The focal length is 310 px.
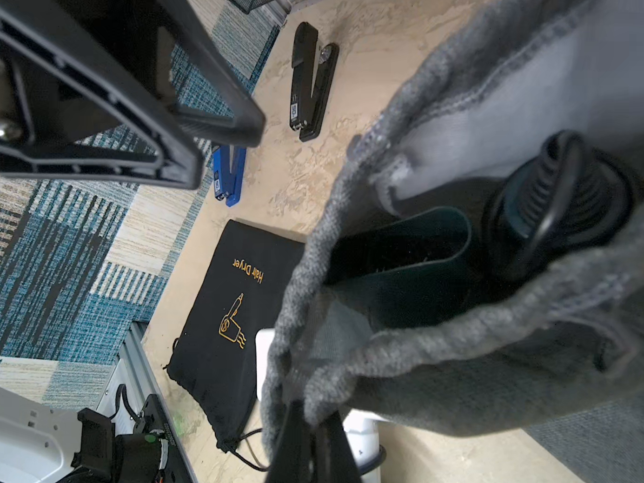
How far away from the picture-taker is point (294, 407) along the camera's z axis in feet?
0.29

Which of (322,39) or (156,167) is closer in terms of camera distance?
(156,167)

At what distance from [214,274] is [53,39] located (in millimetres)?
441

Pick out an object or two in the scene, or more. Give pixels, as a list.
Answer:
- dark teal hair dryer [411,261]

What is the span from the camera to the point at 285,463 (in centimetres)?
6.9

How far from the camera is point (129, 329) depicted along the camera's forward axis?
695 mm

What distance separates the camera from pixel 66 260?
1.934ft

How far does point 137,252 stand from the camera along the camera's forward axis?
26.25 inches

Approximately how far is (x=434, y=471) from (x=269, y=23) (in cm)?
80.5

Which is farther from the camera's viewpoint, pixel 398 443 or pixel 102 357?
pixel 102 357

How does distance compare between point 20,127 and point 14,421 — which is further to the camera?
point 14,421

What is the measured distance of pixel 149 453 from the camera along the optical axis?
16.92 inches

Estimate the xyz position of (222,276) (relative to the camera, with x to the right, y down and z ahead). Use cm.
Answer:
(-15.9, 5.2, 49.2)

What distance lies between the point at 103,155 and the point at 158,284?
67.3 cm

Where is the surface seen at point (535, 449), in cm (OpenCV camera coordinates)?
(13.8, 12.5, 20.6)

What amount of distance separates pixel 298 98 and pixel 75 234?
49.7cm

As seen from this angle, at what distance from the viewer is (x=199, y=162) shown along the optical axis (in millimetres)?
115

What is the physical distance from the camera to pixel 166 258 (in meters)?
0.71
